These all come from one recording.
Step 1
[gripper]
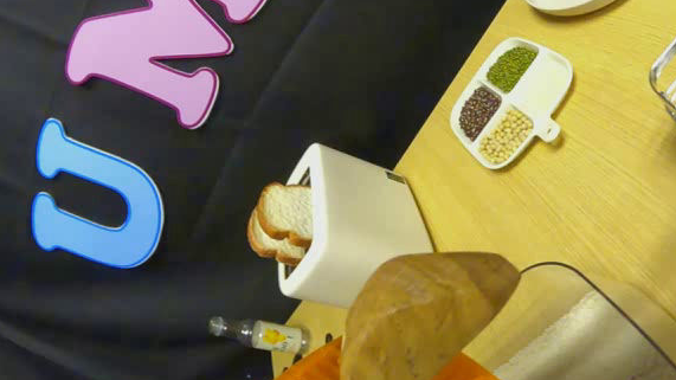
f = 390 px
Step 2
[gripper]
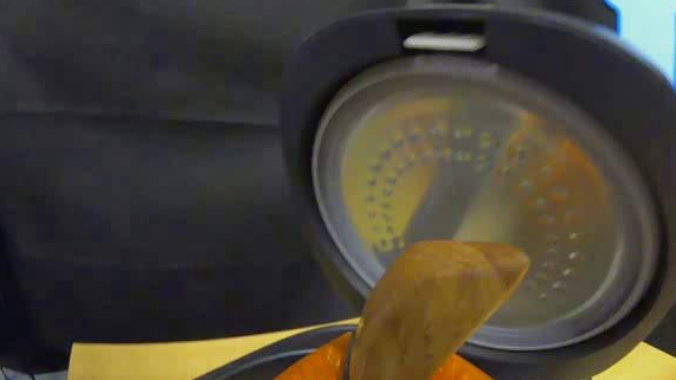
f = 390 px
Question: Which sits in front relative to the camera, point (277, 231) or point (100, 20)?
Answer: point (100, 20)

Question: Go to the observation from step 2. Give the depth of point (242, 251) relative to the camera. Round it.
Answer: ~107 centimeters

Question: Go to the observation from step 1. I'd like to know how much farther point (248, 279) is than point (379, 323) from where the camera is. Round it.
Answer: ~71 centimeters

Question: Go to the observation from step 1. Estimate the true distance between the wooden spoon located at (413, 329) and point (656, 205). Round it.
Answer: ~26 centimeters

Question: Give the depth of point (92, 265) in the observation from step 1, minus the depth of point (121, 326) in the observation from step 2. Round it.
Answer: -23 centimeters

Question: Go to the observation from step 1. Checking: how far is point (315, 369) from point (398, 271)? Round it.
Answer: ~5 centimeters

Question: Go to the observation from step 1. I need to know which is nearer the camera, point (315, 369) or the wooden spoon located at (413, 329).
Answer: the wooden spoon located at (413, 329)

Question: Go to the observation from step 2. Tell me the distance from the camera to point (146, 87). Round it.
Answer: ~75 centimeters

